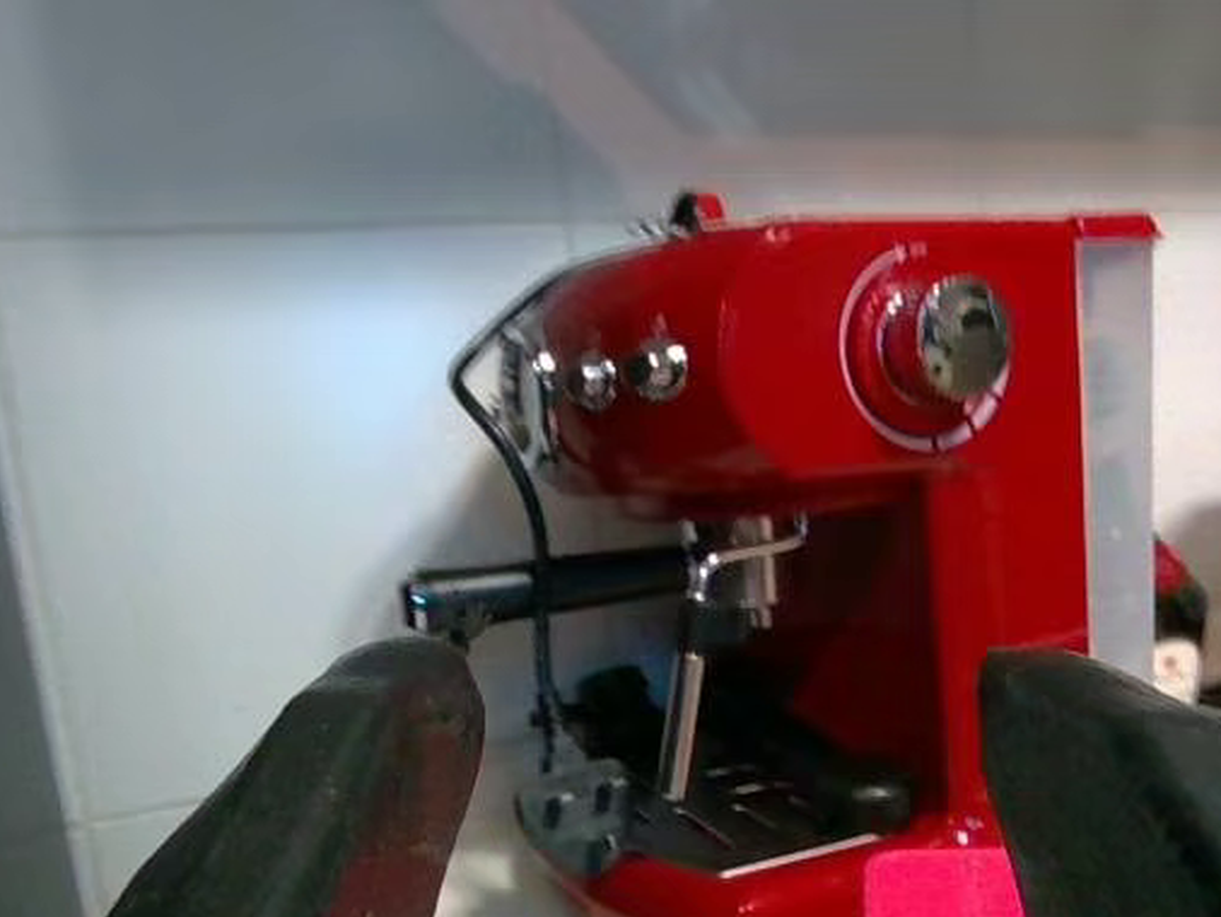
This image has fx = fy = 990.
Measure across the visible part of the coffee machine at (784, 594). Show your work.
Actual size ≈ 31.9 cm
Edge pixels: (414, 578), (1149, 610)
Size in pixels = √((1149 − 414)² + (610 − 578)²) = 736 px
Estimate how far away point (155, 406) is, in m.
0.497
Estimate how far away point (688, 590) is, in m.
0.384
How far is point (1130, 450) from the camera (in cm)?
41.9
